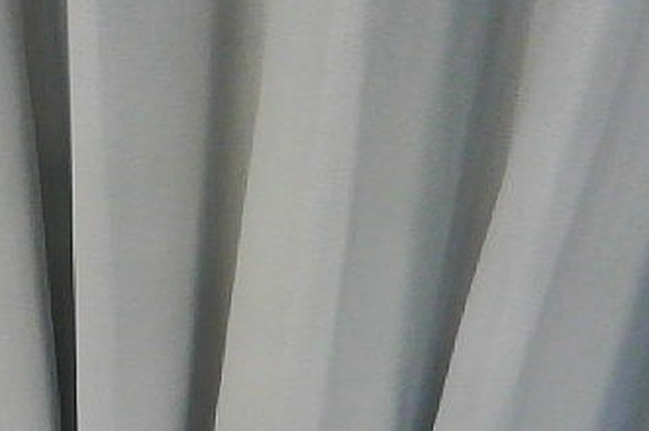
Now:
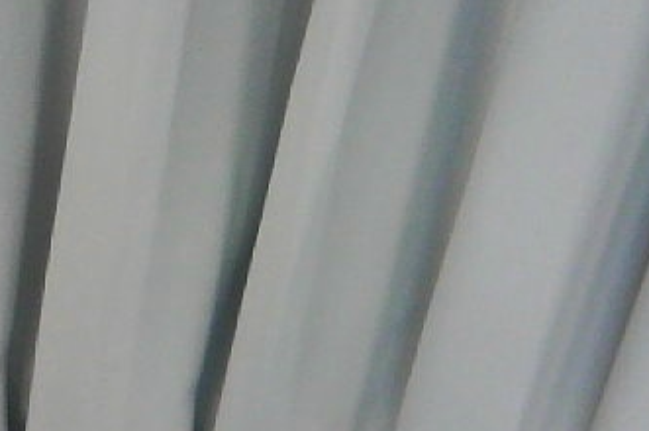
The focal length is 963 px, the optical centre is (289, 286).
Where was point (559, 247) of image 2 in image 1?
out of view
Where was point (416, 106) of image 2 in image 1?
[609, 333]
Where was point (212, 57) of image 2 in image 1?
[374, 291]
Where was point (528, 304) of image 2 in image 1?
out of view
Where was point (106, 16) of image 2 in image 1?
[259, 255]
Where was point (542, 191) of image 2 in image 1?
out of view
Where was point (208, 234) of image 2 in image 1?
out of view
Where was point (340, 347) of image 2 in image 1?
out of view
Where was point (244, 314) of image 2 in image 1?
out of view
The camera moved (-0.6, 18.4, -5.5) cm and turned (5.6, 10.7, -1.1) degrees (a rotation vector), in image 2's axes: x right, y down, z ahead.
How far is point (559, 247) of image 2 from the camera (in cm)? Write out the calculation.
In image 1: out of view, so can't triangulate
Depth ≈ 57.0 cm
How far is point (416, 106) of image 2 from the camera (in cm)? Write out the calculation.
In image 1: (609, 333)
Lens distortion: small
With the camera's turn undone = (609, 333) rotated by (-5.6, -10.7, 1.1) degrees = (419, 429)
Shift in y = 429 - 106 = 323 px
Pixels from centre = 429 - 286 = 143 px
Depth = (focal length * move down - pixels from centre * move ahead) / shift = (963 * 18.4 - 143 * (-5.5)) / 323 = (17719.2 - (-786.5)) / 323 = 18505.7 / 323 = 57.3 cm
